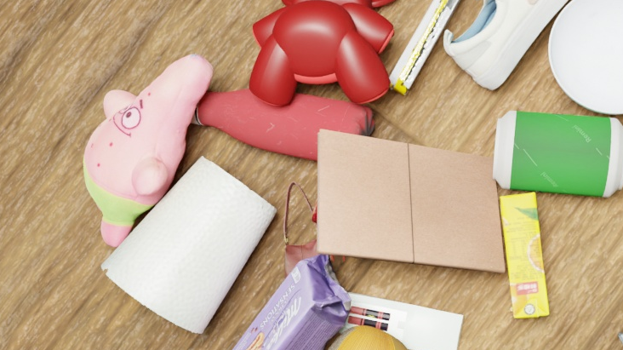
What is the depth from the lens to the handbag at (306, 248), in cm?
91.6
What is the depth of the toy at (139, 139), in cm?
88.4
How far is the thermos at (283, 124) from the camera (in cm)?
91.2
